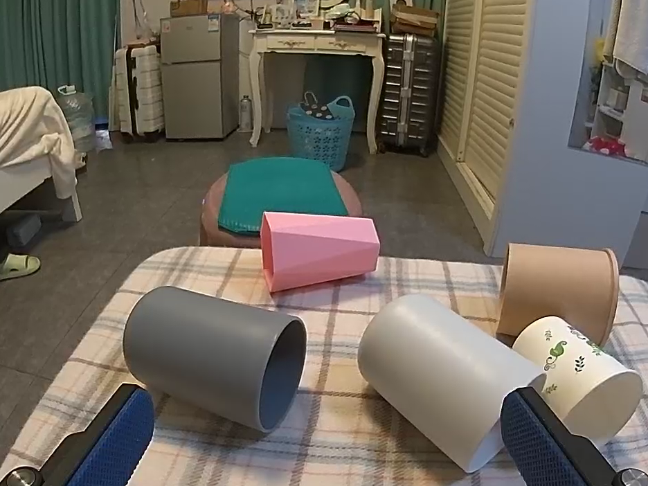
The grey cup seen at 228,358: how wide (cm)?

6.4 cm

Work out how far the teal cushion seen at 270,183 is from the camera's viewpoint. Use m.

0.697 m

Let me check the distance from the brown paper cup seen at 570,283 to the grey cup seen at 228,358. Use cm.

23.5 cm

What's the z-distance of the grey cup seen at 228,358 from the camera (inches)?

8.6 in

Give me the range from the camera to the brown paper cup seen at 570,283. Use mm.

269 mm

